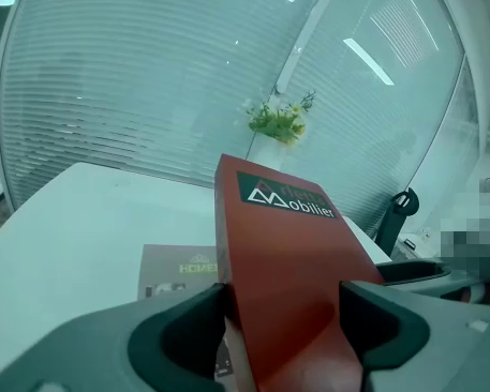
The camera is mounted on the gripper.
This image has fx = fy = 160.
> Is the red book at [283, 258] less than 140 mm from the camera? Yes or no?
yes
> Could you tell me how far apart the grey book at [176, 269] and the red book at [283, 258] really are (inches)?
7.6 in
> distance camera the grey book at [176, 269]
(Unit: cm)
22.3 cm
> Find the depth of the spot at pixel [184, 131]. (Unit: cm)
47.8 cm
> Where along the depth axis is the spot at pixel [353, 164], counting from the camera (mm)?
633 mm
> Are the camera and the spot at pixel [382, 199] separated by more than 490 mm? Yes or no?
yes
